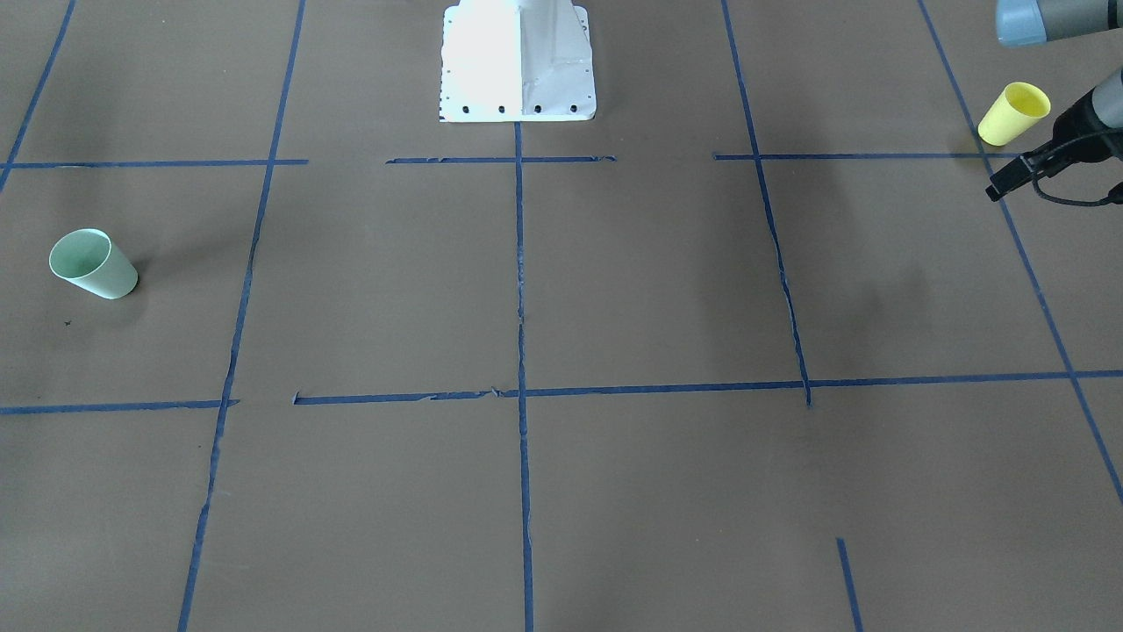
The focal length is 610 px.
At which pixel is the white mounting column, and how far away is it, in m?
(503, 61), 1.004 m
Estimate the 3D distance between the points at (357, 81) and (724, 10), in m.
0.700
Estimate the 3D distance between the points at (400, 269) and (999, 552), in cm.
89.1
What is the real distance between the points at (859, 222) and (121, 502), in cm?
111.7
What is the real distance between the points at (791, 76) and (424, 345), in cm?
81.7
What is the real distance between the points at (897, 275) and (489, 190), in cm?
65.3
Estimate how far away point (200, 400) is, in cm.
81.3
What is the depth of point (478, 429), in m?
0.811
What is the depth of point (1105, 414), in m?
0.858
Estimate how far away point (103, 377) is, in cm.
81.7
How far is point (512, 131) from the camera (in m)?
1.021
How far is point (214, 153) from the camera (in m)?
0.971
